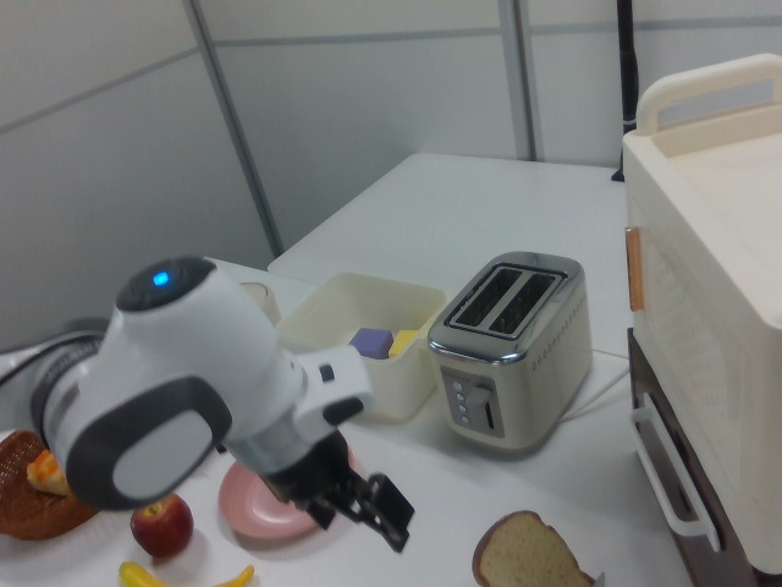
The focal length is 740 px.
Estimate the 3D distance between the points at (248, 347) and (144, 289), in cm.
8.2
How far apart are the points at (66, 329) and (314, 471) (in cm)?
22.9
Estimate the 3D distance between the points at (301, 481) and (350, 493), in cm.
5.1
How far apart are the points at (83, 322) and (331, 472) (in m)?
0.24
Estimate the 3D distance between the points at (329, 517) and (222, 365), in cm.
29.7
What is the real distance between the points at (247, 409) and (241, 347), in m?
0.05
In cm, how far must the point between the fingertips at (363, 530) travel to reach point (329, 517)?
4.3
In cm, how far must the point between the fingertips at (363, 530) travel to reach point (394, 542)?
5.3
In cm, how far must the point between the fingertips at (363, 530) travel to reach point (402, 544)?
5.6
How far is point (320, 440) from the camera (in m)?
0.61
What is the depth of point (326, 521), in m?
0.75
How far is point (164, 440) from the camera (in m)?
0.50
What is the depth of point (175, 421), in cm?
49.9
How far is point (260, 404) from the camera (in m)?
0.56
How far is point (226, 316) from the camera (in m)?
0.52
